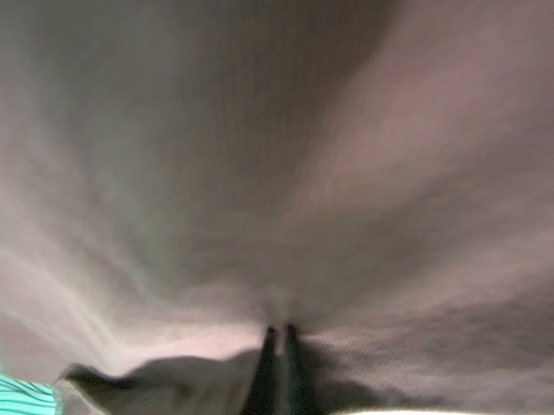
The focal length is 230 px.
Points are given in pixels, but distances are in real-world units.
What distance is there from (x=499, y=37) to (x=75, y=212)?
12.4 centimetres

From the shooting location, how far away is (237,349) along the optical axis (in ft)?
0.351

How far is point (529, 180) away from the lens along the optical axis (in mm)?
47

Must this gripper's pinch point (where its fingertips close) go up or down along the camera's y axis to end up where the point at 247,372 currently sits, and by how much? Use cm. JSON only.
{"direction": "down", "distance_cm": 2.7}

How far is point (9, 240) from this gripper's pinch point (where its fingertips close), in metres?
0.122

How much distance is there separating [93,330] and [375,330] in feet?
0.517

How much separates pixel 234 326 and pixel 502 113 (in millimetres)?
104

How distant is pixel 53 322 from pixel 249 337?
0.145 metres

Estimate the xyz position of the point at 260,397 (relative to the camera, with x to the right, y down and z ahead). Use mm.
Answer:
(-4, 49, 64)

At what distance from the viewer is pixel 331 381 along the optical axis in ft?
0.297

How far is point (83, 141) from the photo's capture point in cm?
7.0

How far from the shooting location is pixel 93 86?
6.1 centimetres

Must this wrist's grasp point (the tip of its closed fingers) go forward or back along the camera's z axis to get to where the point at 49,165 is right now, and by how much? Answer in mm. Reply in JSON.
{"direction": "back", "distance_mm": 19}

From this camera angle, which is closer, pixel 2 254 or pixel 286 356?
pixel 286 356

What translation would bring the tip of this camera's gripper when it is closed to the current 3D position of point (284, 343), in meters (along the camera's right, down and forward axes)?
(0.003, -0.003, -0.009)

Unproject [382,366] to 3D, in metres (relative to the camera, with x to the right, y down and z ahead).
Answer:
(0.037, 0.052, 0.082)

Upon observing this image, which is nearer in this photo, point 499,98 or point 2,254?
point 499,98

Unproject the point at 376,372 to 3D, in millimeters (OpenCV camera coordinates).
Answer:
(36, 55, 84)

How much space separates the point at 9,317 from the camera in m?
0.169

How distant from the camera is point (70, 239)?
0.310ft

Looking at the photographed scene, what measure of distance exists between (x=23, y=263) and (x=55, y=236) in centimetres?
3.8

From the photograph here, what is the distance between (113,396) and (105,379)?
0.016 m

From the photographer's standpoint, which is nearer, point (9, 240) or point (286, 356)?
point (286, 356)

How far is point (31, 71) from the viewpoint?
6.2cm

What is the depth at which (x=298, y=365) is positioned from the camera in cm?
7.5

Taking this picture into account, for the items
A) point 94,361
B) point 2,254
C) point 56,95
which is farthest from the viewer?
point 94,361

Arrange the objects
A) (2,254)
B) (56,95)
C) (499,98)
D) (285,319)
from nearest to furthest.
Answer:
(499,98), (56,95), (285,319), (2,254)
